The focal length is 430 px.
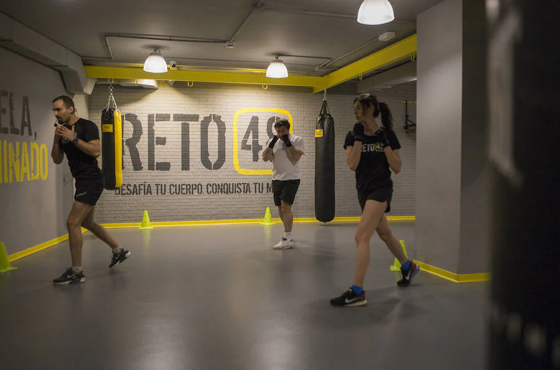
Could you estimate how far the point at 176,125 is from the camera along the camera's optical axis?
29.3ft

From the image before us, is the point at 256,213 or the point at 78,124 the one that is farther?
the point at 256,213

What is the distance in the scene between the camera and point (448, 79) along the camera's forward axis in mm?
4477

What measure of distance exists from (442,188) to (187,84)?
6085mm

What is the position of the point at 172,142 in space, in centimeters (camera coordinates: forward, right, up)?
(893, -224, 89)

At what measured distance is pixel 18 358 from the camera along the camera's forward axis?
251cm

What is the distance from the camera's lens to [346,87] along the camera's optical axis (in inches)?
384

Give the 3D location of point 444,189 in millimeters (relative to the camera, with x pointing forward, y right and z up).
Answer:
(4551, 1740, -53)

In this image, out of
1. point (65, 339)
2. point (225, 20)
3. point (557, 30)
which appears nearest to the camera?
point (557, 30)

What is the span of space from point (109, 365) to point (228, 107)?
7.28m

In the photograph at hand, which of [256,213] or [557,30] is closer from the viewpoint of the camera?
[557,30]

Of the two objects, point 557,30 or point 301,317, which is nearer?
point 557,30

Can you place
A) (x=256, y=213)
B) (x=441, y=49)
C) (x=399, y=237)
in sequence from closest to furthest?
(x=441, y=49)
(x=399, y=237)
(x=256, y=213)

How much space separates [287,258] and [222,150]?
4276 millimetres

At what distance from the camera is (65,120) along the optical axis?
4.22 meters

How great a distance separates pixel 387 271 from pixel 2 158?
487 centimetres

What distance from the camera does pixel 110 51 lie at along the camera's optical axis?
692 cm

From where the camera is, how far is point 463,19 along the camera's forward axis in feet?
14.0

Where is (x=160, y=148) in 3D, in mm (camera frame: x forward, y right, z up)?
(8883, -2472, 758)

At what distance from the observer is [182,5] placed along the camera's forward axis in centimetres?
496

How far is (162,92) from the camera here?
8883 mm

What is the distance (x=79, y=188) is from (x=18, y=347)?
1847mm

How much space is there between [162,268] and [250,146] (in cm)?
475
